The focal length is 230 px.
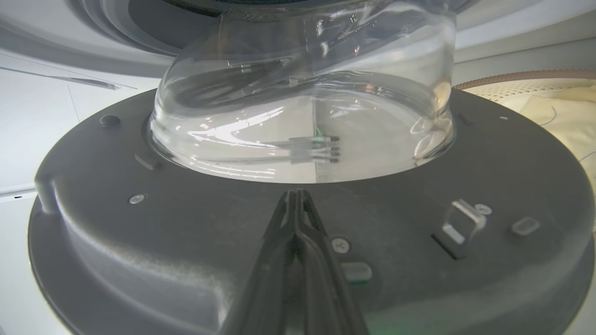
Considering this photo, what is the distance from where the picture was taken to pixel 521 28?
0.231 meters

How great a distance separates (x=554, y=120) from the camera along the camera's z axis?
0.318 m

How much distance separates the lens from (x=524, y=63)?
0.317m

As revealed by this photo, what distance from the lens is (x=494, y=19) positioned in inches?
9.03
